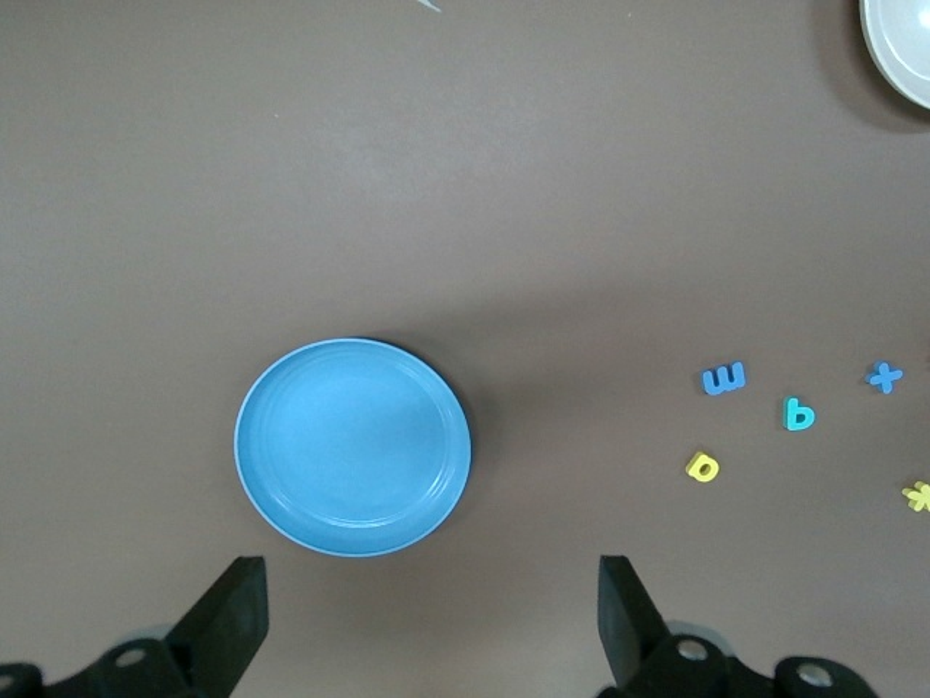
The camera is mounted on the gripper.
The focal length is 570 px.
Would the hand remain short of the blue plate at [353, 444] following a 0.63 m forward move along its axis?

no

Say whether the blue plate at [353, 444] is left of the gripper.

yes

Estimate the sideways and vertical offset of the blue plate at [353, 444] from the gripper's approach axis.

left: 0.092 m, down: 0.044 m

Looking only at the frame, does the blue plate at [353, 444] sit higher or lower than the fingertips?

higher

